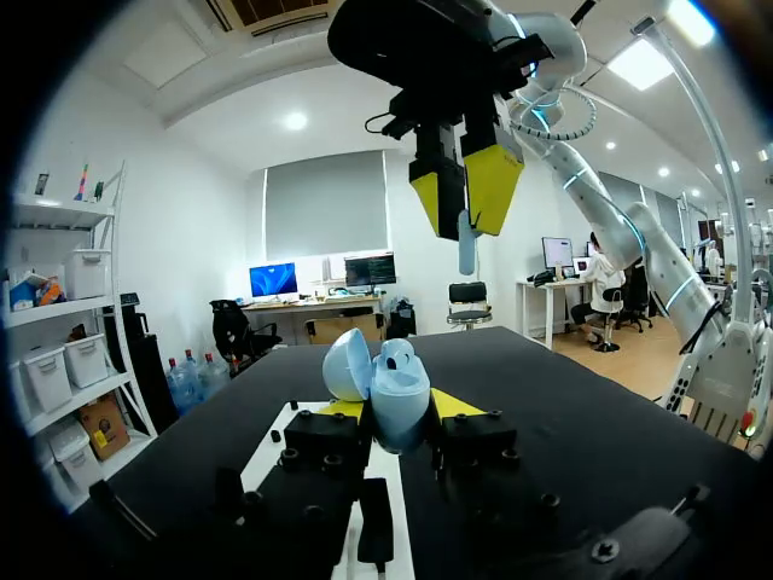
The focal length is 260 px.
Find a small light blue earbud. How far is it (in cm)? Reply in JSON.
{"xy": [468, 248], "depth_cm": 11.4}
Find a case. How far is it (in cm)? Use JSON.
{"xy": [399, 392], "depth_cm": 8.8}
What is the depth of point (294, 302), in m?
2.281
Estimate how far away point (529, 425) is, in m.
0.239
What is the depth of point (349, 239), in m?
2.819
